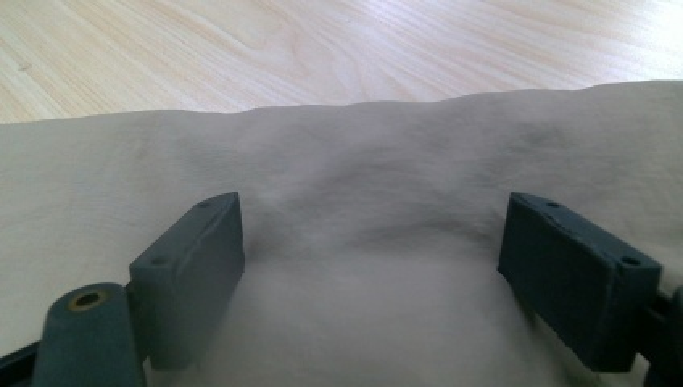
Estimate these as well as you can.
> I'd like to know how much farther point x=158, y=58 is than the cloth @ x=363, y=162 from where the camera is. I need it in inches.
1.6
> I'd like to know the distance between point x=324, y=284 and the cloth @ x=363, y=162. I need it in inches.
2.0
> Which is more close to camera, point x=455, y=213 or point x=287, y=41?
point x=455, y=213
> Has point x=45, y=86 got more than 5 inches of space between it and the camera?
Yes.
